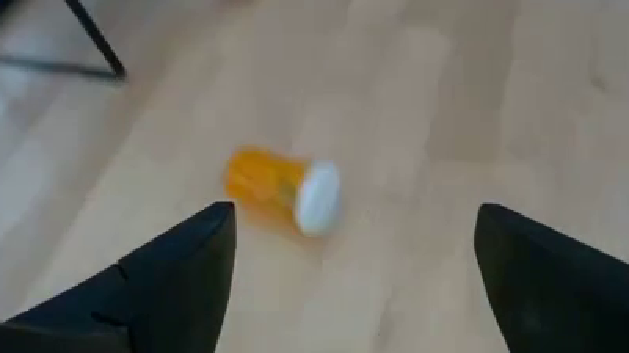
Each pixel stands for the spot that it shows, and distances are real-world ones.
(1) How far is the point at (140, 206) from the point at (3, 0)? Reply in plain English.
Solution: approx 34.6 cm
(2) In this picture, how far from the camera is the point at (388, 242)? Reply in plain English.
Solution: 33.0 cm from the camera.
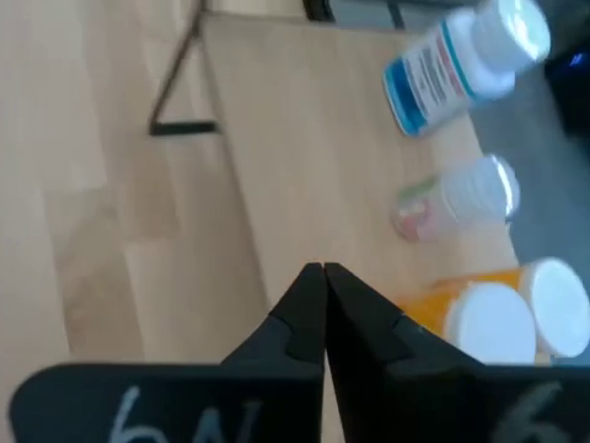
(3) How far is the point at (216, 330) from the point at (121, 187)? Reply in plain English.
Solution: approx 13.9 cm
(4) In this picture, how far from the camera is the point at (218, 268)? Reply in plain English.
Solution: 33.5 cm from the camera.
